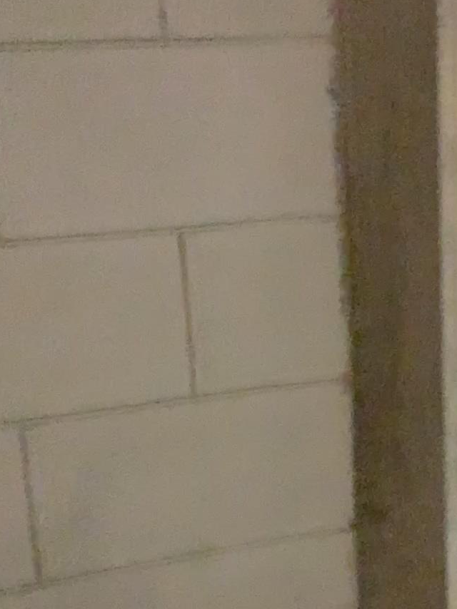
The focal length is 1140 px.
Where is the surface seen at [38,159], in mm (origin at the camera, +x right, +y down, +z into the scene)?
(-405, -308, 2510)

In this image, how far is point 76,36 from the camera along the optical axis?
250cm

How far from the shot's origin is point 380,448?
110 inches

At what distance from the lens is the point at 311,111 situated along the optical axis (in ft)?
8.81

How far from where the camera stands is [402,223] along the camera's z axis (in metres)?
2.67

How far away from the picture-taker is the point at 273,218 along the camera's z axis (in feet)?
8.82

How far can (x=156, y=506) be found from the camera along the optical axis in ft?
8.87

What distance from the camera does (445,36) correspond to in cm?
262

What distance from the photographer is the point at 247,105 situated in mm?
2633

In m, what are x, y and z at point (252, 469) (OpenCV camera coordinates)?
(0.06, 0.40, 2.77)

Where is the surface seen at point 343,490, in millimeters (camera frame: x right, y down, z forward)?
(290, 471, 2842)

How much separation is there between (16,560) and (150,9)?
127 centimetres

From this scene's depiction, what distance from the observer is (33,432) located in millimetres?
2593
